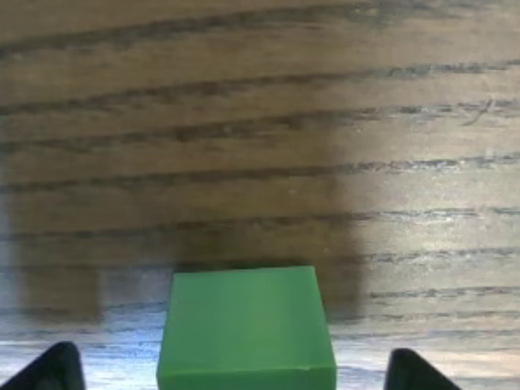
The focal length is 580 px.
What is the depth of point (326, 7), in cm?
8.9
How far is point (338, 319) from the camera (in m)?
0.11
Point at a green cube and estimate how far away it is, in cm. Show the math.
Pixel: (245, 355)
Edge pixels: (158, 384), (335, 375)
Size in the image = sqrt((335 - 158)^2 + (384 - 375)^2) = 177 px
Physical size ≈ 2.5 cm
Depth = focal length * physical size / size in the image = 580 * 2.5 / 177 = 8.2 cm
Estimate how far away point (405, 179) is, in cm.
10.1
